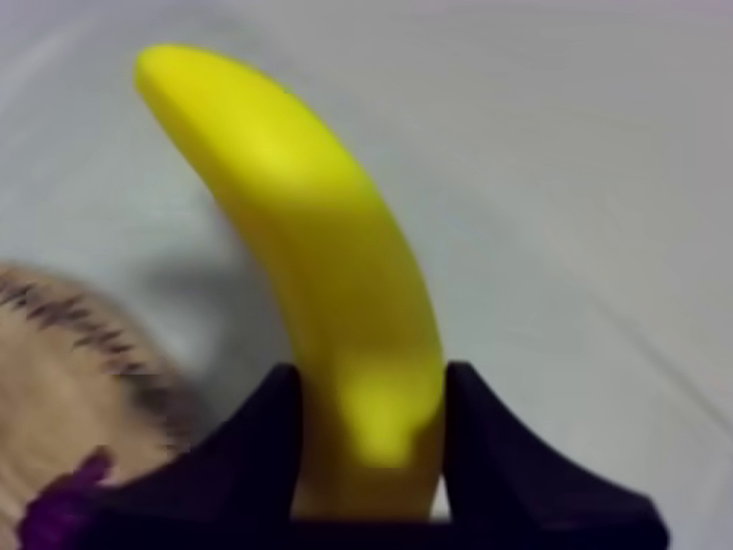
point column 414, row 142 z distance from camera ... 16 inches.
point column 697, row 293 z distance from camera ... 16 inches.
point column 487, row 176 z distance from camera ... 16 inches.
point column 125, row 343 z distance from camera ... 12 inches.
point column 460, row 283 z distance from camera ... 15 inches.
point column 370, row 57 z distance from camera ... 15 inches.
